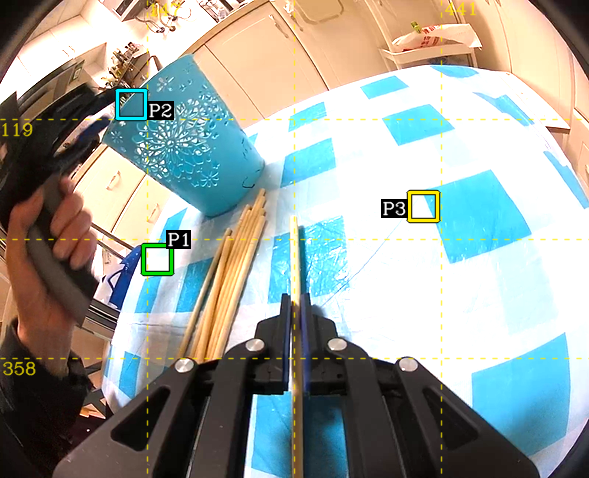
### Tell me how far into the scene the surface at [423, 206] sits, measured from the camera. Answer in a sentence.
Measured from the camera, the surface at [423, 206] is 12.1cm away.

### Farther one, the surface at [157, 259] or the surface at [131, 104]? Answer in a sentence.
Of the surface at [157, 259] and the surface at [131, 104], the one with the larger depth is the surface at [157, 259].

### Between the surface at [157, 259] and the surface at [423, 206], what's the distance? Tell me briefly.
Straight-line distance, the surface at [157, 259] to the surface at [423, 206]: 31.9cm.

